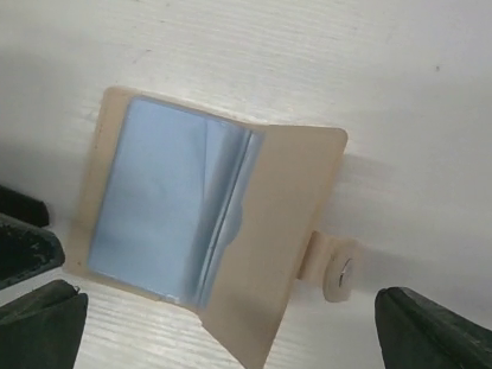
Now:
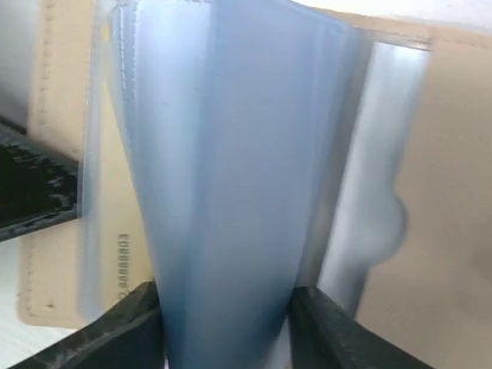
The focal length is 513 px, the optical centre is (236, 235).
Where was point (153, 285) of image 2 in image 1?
moved
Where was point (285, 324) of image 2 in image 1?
on the gripper
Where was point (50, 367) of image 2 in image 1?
on the gripper
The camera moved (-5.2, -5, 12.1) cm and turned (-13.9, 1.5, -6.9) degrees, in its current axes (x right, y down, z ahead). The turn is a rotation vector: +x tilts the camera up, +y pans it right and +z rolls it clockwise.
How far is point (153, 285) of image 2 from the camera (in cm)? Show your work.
In image 1: it moved, so can't triangulate
Estimated depth: about 13.9 cm
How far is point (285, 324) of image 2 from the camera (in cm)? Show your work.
In image 1: it moves with the camera, so can't triangulate
Estimated depth: about 10.8 cm
